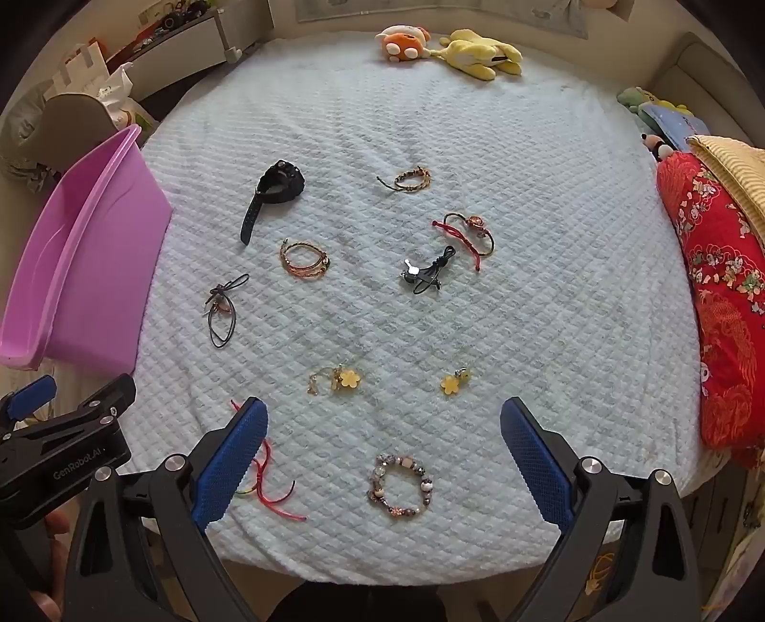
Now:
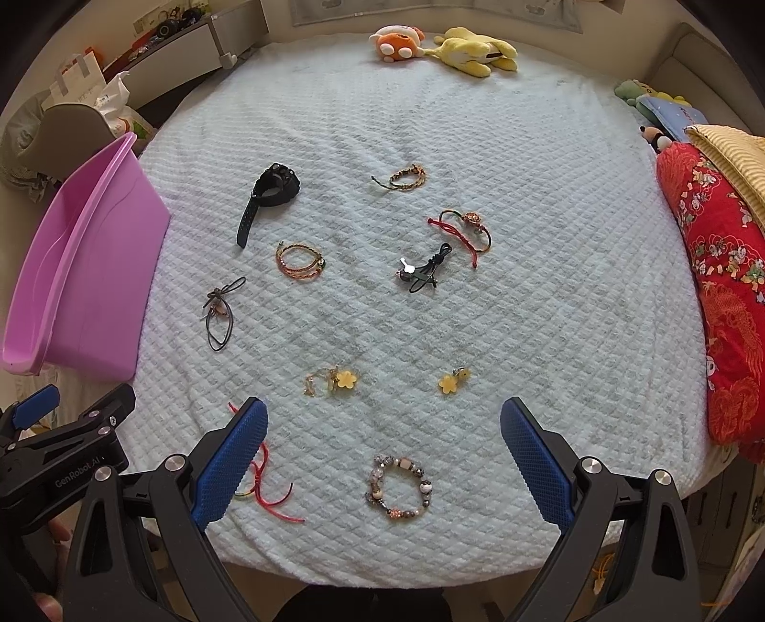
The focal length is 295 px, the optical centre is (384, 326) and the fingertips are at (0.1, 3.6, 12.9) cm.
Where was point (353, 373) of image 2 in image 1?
[357, 373]
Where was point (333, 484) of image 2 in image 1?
[336, 482]
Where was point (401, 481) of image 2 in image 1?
[403, 479]
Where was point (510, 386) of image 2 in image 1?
[510, 388]
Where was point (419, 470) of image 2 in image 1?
[420, 469]
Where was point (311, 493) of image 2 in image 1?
[313, 491]
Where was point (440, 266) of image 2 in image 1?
[444, 268]
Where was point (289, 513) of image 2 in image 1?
[290, 511]
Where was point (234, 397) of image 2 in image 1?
[236, 395]
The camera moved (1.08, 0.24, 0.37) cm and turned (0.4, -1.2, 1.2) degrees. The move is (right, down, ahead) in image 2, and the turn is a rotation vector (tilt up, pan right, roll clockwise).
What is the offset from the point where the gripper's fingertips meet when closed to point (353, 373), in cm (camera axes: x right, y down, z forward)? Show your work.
Same point in image 1: (357, 373)
Lens distortion: small
Corrected for the turn = (357, 373) rotated by (-0.4, 1.2, -1.2) degrees = (364, 376)
Parallax in x = 364 − 353 = 11 px
Pixels from centre = 364 − 384 = -20 px
Depth = (focal length × move right − pixels from centre × move ahead) ÷ parallax = (295 × 1.08 − (-20) × 0.37) ÷ 11 = (318.6 − (-7.4)) ÷ 11 = 326 ÷ 11 = 29.6 cm
Right of the camera = (x − centre x) × depth ÷ focal length = (353 − 384) × 29.6 ÷ 295 = -3.1 cm
Down from the camera = (y − centre y) × depth ÷ focal length = (373 − 326) × 29.6 ÷ 295 = 4.7 cm
Offset = (right, down, depth) − fingertips = (-3.1, 4.7, 29.6) − (0.1, 3.6, 12.9) = (-3.2, 1.1, 16.7) cm
If I closed now, would that point be between the fingertips? no
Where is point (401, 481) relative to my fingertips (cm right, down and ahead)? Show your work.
Same point in image 1: (403, 479)
Lens distortion: noticeable, but triangulation still works here
Corrected for the turn = (403, 479) rotated by (-0.4, 1.2, -1.2) degrees = (413, 481)
Parallax in x = 413 − 401 = 12 px
Pixels from centre = 413 − 384 = 29 px
Depth = (focal length × move right − pixels from centre × move ahead) ÷ parallax = (295 × 1.08 − 29 × 0.37) ÷ 12 = (318.6 − 10.73) ÷ 12 = 307.87 ÷ 12 = 25.7 cm
Right of the camera ≈ 1.7 cm
Down from the camera ≈ 15.0 cm
Offset = (right, down, depth) − fingertips = (1.7, 15.0, 25.7) − (0.1, 3.6, 12.9) = (1.6, 11.4, 12.8) cm
If I closed now, would that point be between the fingertips? no
